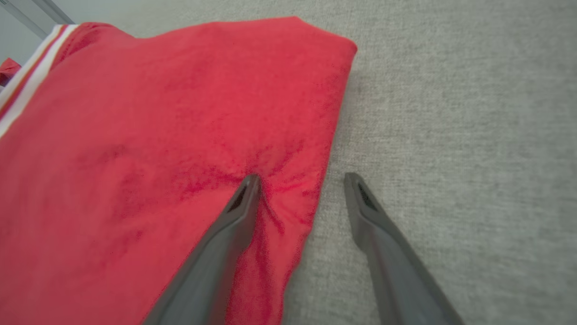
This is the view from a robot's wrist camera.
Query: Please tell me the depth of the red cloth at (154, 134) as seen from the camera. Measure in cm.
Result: About 11 centimeters from the camera.
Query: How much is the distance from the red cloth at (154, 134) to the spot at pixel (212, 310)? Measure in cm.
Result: Close to 8 centimeters.
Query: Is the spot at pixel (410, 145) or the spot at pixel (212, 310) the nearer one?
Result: The spot at pixel (212, 310), it seems.
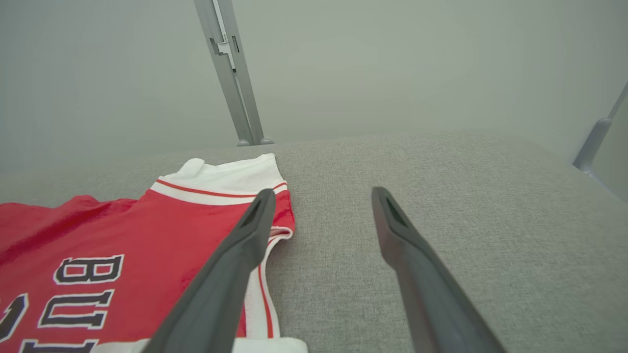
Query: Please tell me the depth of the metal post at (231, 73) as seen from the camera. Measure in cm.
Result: About 60 centimeters from the camera.
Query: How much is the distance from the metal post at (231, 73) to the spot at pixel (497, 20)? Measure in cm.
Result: Close to 62 centimeters.
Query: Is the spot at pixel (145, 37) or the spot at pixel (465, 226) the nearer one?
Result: The spot at pixel (465, 226), it seems.
